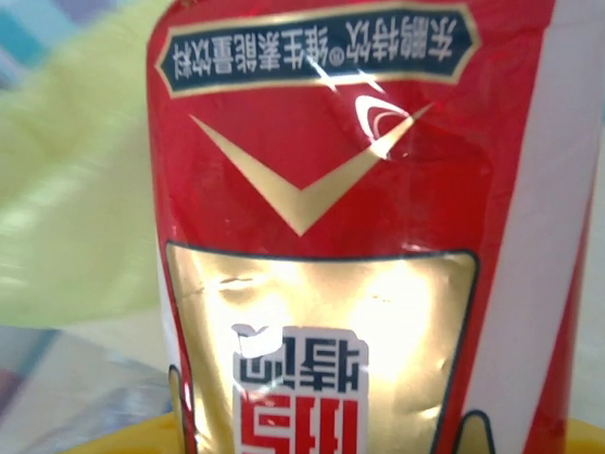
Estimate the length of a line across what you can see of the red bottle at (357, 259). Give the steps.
True span ≈ 5.4 cm
Edges: (161, 259), (582, 259)
Span in pixels = 582 - 161 = 421 px
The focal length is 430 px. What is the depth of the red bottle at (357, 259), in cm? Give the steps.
Distance = focal length * true span / span in pixels = 430 * 5.4 / 421 = 5.5 cm
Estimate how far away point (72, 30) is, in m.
0.553
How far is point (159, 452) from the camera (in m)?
0.068
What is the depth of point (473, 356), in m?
0.052
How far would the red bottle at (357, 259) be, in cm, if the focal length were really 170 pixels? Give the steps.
Distance = focal length * true span / span in pixels = 170 * 5.4 / 421 = 2.2 cm
